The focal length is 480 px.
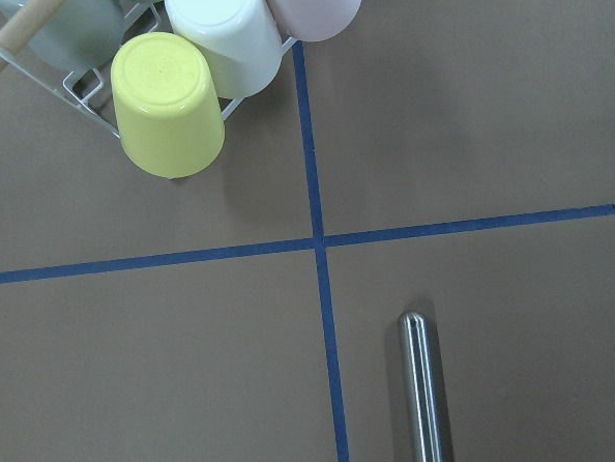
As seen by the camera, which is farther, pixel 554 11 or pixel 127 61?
pixel 554 11

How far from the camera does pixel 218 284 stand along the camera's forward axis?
431 millimetres

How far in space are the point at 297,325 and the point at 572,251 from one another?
0.826ft

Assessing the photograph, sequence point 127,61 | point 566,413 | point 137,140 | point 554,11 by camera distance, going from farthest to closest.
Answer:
point 554,11, point 566,413, point 137,140, point 127,61

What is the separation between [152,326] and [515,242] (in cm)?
33.0

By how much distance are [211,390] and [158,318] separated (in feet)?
0.26

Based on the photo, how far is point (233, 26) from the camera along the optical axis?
0.29 m

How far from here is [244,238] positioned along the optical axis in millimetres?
433

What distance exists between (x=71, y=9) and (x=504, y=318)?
409mm

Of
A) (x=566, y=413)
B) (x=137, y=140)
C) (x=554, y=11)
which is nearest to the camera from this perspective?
(x=137, y=140)

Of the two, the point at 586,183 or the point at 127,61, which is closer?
the point at 127,61

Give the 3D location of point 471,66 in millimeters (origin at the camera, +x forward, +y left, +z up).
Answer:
(438, -150, 150)

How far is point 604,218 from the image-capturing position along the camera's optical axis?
16.64 inches

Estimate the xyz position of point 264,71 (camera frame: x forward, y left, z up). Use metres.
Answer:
(0.343, 0.030, 0.113)

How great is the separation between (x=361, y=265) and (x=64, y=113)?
0.31 m

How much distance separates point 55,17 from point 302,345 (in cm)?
30.8

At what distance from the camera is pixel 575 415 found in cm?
41.0

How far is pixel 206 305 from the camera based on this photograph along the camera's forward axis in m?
0.43

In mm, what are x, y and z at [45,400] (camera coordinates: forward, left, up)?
(428, 232, -150)

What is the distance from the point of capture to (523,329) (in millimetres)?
417

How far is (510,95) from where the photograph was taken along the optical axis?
17.12 inches

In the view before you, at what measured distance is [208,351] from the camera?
1.398 ft

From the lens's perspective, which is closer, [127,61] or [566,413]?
[127,61]
